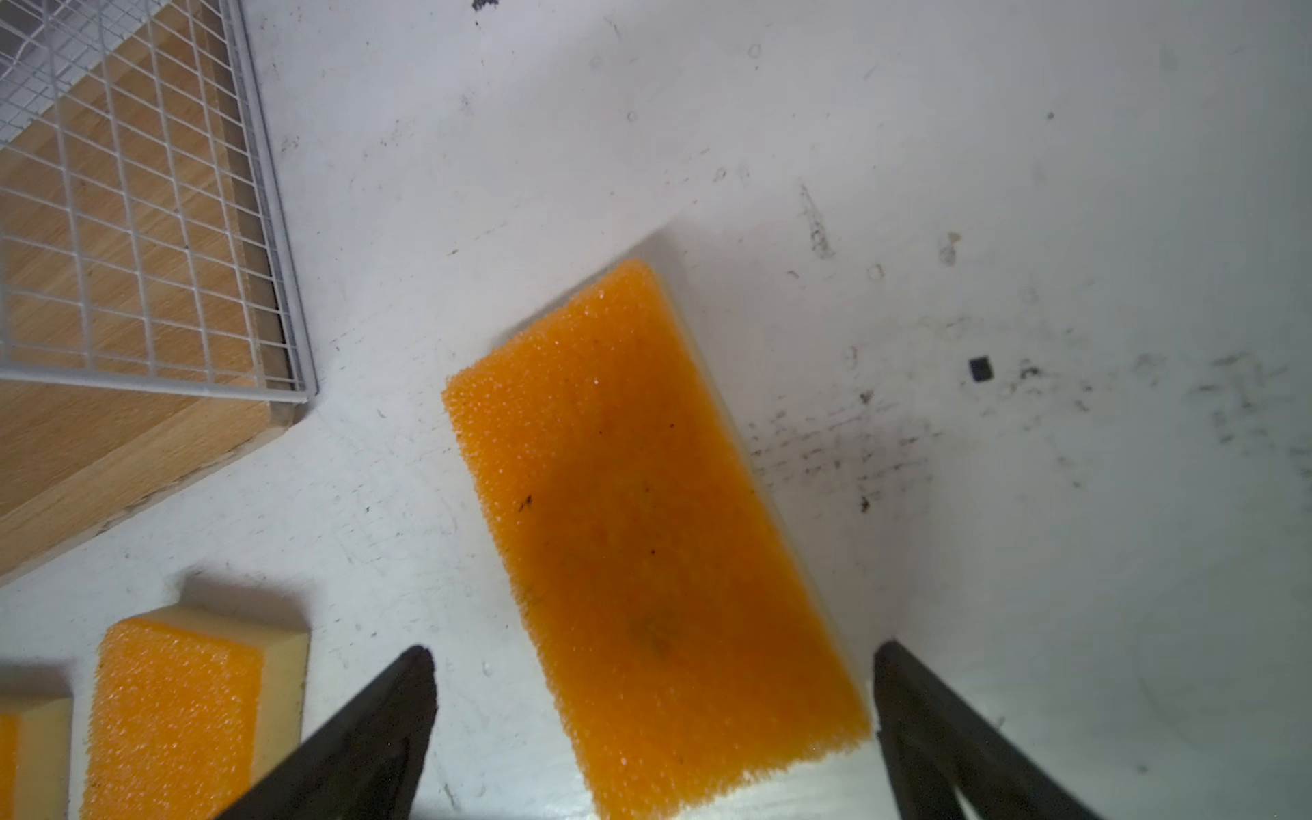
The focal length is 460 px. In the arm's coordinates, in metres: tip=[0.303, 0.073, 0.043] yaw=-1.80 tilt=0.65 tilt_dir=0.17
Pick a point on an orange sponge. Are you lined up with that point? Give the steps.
Orange sponge: pixel (699, 678)
Spot straight below the gripper: (664, 643)
Offset right in the image ≈ 0.008 m
Offset up in the image ≈ -0.006 m
Image right, in the arm's axes = (cos(yaw), sin(yaw)) = (cos(-1.80), sin(-1.80)) = (-0.227, -0.974)
Image up, in the arm's axes = (-sin(yaw), cos(yaw)) = (0.974, -0.227)
Move = offset right · image right + offset up · image up = 0.008 · (-0.227, -0.974) + (-0.006) · (0.974, -0.227) = (-0.008, -0.006) m
New position = tip + move = (0.303, 0.073) + (-0.008, -0.006) = (0.295, 0.067) m
Length of the move = √((-0.008)² + (-0.006)²) = 0.010 m
Lined up (within 0.02 m)? 0.010 < 0.02, so yes
